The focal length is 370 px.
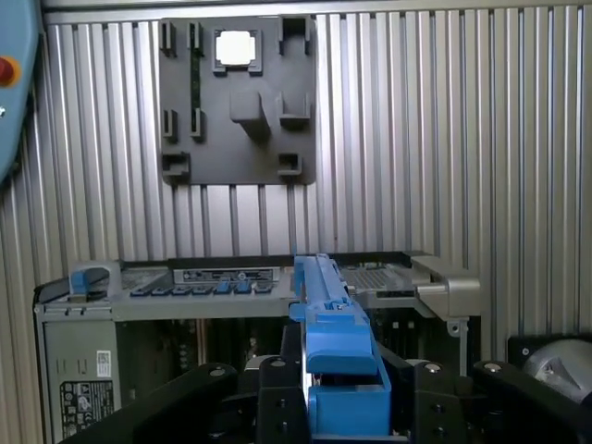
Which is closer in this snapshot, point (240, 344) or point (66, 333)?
point (66, 333)

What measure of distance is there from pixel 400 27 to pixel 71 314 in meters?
0.522

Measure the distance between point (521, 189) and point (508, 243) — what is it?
0.078 m

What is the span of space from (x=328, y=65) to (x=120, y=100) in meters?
0.284

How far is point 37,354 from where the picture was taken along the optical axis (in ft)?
1.102

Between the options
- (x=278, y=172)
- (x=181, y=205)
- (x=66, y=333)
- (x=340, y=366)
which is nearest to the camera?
(x=340, y=366)

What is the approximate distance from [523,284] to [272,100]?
432 millimetres

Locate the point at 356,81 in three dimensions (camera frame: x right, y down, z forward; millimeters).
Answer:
(83, -198, 497)

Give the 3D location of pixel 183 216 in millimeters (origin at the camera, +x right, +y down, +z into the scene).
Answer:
(-151, -14, 495)

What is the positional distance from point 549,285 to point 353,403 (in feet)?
1.757

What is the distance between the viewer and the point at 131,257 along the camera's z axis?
497 mm

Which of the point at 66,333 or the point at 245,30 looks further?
the point at 245,30

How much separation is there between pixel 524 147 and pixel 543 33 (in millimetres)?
157

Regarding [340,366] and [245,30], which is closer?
[340,366]

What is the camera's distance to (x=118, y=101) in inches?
19.19

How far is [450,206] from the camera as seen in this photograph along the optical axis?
19.77 inches

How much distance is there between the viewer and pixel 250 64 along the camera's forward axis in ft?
1.558

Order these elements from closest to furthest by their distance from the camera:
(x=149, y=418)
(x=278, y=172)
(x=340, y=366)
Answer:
(x=149, y=418)
(x=340, y=366)
(x=278, y=172)

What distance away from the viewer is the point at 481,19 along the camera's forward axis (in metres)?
0.494

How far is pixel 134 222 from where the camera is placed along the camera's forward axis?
0.494 meters

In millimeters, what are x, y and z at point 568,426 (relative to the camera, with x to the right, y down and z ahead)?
(63, 46, 83)

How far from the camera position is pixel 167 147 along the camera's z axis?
18.77 inches

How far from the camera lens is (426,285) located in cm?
34.6
